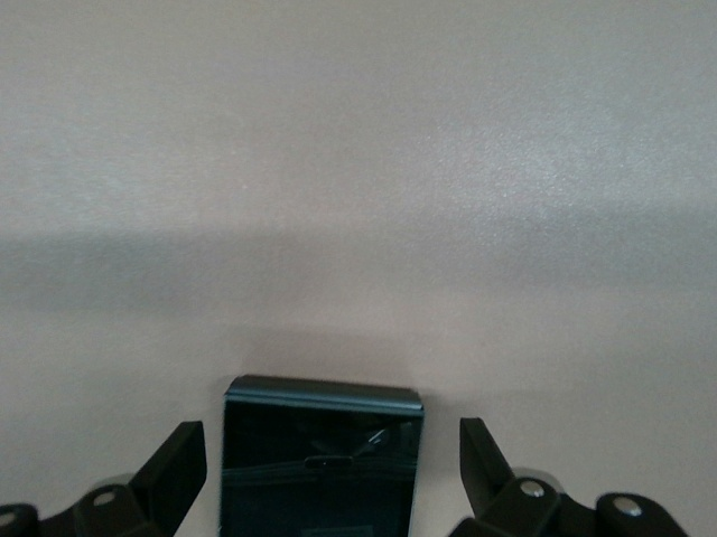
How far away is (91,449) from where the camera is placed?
17.3 centimetres

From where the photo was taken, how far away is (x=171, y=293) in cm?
16.7

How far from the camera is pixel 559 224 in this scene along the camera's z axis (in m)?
0.166

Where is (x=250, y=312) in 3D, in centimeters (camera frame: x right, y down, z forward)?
(-4.3, 1.6, 16.8)

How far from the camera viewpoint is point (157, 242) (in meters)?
0.165

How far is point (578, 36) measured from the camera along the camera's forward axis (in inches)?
6.27

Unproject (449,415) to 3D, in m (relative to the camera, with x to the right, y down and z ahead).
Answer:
(0.036, 0.058, 0.173)

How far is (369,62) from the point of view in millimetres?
159

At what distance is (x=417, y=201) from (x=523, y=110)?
0.172 ft

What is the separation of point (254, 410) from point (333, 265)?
0.060 meters

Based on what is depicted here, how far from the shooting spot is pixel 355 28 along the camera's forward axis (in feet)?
0.519

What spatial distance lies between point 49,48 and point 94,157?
0.041 m

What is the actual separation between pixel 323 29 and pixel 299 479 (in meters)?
0.167

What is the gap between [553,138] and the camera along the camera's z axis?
16.3 centimetres
